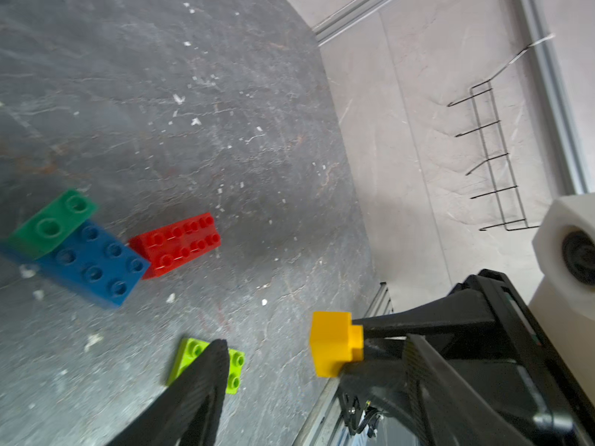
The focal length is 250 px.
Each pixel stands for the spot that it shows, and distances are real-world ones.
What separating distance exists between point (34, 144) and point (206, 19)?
25.8 centimetres

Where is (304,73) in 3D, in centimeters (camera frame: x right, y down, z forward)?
(1.8, -32.3, 56.4)

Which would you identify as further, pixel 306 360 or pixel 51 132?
pixel 306 360

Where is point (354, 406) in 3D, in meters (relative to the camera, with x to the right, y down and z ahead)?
(0.090, 0.267, 0.393)

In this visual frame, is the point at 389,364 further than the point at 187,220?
No

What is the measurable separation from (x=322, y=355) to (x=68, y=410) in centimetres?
15.0

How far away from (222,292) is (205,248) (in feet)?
0.171

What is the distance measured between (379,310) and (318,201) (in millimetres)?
332

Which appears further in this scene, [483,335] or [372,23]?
[372,23]

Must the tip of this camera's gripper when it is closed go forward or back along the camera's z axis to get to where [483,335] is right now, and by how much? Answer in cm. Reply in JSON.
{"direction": "forward", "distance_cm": 2.6}

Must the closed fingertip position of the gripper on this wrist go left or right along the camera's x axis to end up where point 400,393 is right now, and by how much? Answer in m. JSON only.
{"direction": "right", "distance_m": 0.039}

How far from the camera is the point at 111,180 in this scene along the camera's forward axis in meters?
0.196

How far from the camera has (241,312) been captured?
0.883 feet

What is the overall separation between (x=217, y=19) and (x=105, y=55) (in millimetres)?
193

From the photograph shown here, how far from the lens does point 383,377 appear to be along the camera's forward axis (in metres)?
0.113

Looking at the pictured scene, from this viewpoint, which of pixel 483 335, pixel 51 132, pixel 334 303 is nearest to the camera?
pixel 483 335

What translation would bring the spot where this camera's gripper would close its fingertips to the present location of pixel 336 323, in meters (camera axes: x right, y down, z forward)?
(0.012, -0.002, 0.024)

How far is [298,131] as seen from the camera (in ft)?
1.556

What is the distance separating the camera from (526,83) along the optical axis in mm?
523

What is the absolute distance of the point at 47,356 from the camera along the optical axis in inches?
5.99

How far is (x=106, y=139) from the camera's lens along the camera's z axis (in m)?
0.198

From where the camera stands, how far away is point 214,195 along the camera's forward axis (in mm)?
273

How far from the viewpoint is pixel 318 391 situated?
0.346 m

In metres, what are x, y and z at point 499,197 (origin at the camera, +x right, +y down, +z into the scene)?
(0.495, -0.058, 0.571)

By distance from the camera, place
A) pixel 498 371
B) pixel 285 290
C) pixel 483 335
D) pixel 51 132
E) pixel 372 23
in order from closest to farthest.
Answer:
pixel 498 371 → pixel 483 335 → pixel 51 132 → pixel 285 290 → pixel 372 23

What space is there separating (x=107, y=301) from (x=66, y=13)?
201 mm

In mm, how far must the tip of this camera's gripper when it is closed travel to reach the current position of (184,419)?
45
